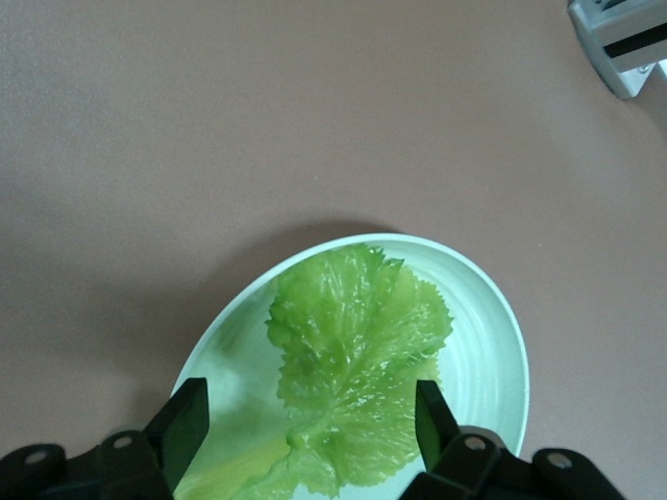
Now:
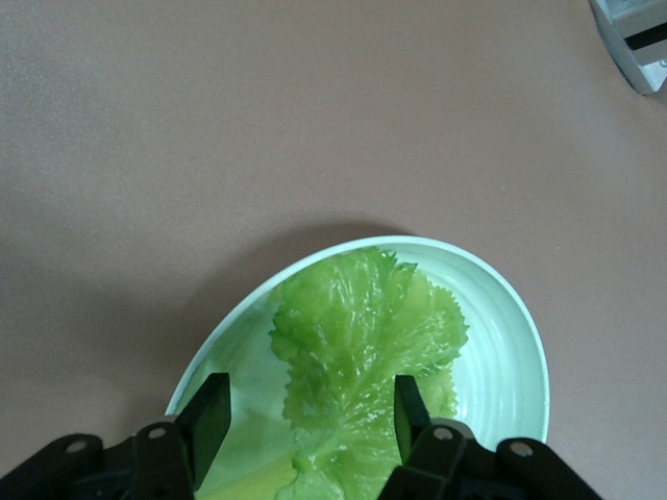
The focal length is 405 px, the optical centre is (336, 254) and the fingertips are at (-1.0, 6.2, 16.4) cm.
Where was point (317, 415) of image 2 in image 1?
[308, 395]
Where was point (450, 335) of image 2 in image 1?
[434, 326]
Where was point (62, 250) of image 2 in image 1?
[77, 246]
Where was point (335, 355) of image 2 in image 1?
[327, 344]
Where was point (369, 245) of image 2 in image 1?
[358, 242]
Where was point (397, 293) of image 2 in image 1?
[385, 286]
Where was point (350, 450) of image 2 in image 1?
[341, 432]
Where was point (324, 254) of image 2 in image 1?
[316, 250]
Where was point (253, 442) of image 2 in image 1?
[251, 421]
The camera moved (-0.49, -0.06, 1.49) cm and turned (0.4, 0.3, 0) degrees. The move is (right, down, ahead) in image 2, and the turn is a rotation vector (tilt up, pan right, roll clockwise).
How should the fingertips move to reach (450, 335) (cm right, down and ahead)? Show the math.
Same point in image 1: (434, 326)
Lens distortion: small
Corrected for the turn = (434, 326) rotated by (-0.4, -0.3, 0) degrees = (432, 329)
Shift in x = 432 - 450 = -18 px
Pixels from centre = 432 - 336 = 96 px
Depth = (focal length × move right - pixels from centre × move ahead) / shift = (405 × (-0.49) - 96 × 1.49) / (-18) = (-198.45 - 143.04) / (-18) = -341.49 / (-18) = 19.0 cm
Right of the camera = (x - centre x) × depth / focal length = (450 - 336) × 19.0 / 405 = 5.3 cm
Down from the camera = (y - centre y) × depth / focal length = (335 - 254) × 19.0 / 405 = 3.8 cm
From the fingertips = (right, down, depth) - fingertips = (5.3, 3.8, 19.0) - (-1.0, 6.2, 16.4) = (6.3, -2.4, 2.6) cm
Is that point where the fingertips would close? no
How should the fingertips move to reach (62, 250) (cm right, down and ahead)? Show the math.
Same point in image 1: (77, 246)
Lens distortion: small, but the parallax is too slight for a reliable depth
Depth by eye ≈ 14.7 cm
Right of the camera ≈ -10.1 cm
Down from the camera ≈ -0.1 cm
From the fingertips = (right, down, depth) - fingertips = (-10.1, -0.1, 14.7) - (-1.0, 6.2, 16.4) = (-9.1, -6.3, -1.7) cm
Is that point where the fingertips would close? no
